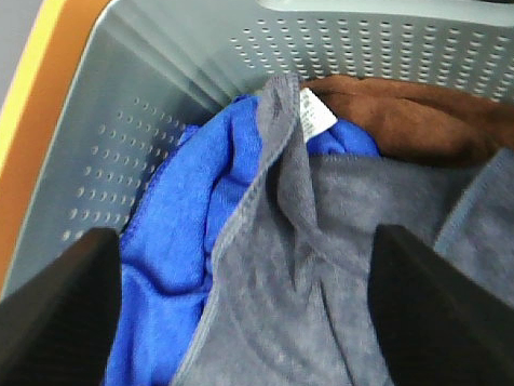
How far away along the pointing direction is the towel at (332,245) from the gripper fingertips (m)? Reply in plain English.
0.10 meters.
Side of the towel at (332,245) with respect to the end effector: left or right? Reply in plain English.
Should be right.
